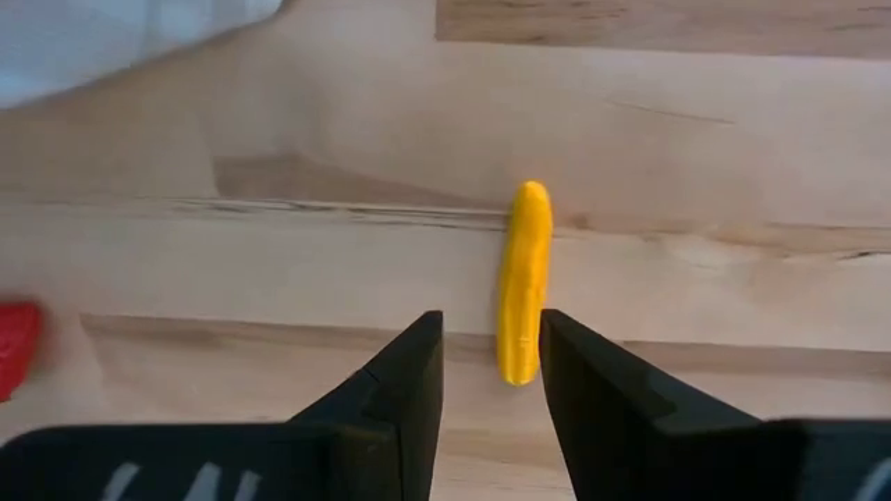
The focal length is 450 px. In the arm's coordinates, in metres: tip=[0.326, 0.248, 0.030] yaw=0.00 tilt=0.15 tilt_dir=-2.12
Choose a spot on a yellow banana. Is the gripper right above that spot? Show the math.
Yellow banana: at (524, 266)
Where the gripper would land: (498, 268)
Gap right in the picture ≈ 0.007 m
Gap up in the picture ≈ 0.003 m
Picture right, in the arm's axes = (cos(yaw), sin(yaw)) = (cos(0.00), sin(0.00)) = (1.000, 0.000)
Picture up, in the arm's axes = (-sin(yaw), cos(yaw)) = (0.000, 1.000)
Move = gap right * picture right + gap up * picture up = 0.007 * (1.000, 0.000) + 0.003 * (0.000, 1.000) = (0.007, 0.003) m
Goal = tip + move = (0.326, 0.248) + (0.007, 0.003) = (0.333, 0.251) m
Distance to move = sqrt(0.007^2 + 0.003^2) = 0.008 m
Lined up (within 0.02 m)? 0.008 < 0.02, so yes
